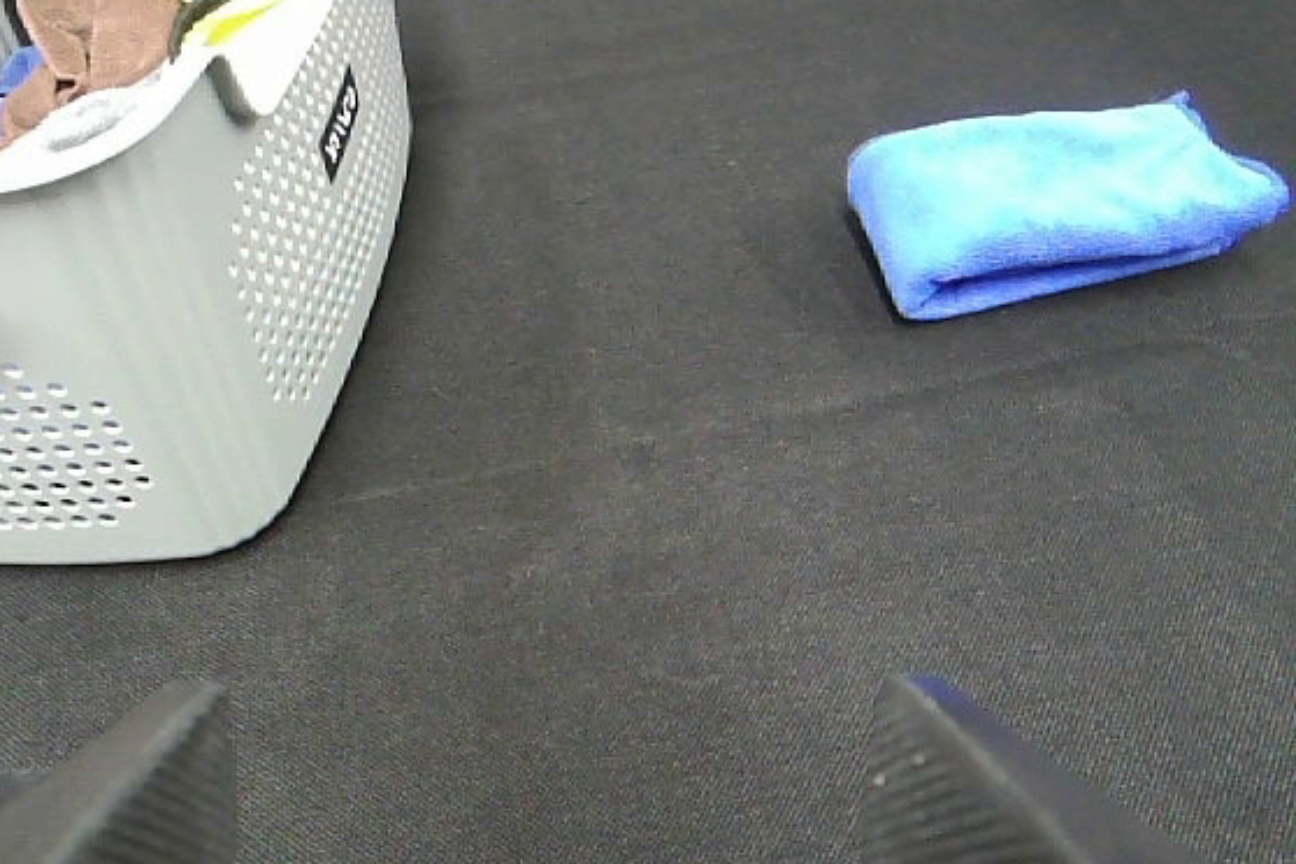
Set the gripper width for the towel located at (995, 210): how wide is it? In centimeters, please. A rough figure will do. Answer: 8 cm
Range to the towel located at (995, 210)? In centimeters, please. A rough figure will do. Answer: 49 cm
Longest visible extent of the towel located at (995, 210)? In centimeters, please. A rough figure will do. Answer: 16 cm
